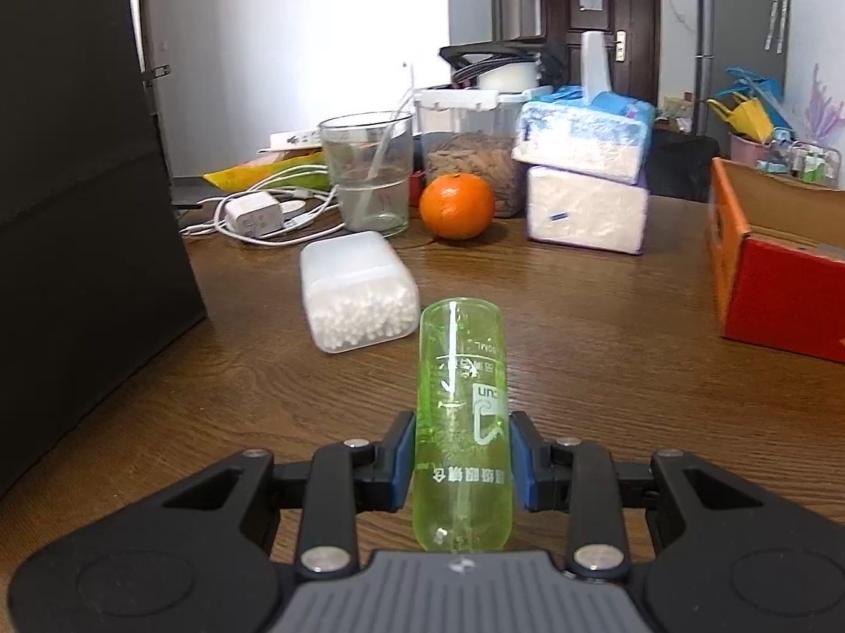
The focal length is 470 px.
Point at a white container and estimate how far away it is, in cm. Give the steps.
Location: (360, 295)
Edges: (303, 302), (412, 277)
Apparent size = sqrt((412 - 303)^2 + (302 - 277)^2) = 112 px
Real size ≈ 6.5 cm
Depth = focal length * real size / apparent size = 470 * 6.5 / 112 = 27.3 cm
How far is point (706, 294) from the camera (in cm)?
31.5
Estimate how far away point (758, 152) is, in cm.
195.7
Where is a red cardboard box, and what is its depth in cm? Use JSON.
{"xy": [815, 270], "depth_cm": 21.5}
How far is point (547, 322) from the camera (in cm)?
29.2
